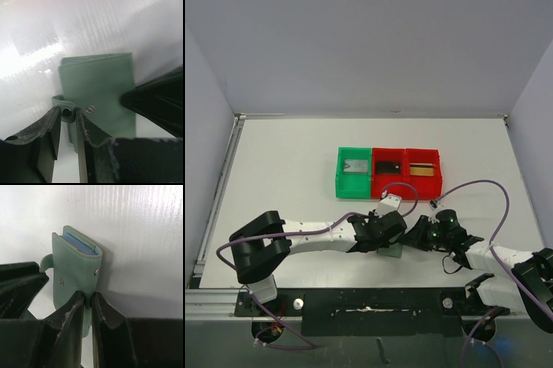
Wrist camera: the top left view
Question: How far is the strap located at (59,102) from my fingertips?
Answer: The fingertips are 0.4 inches from the strap located at (59,102).

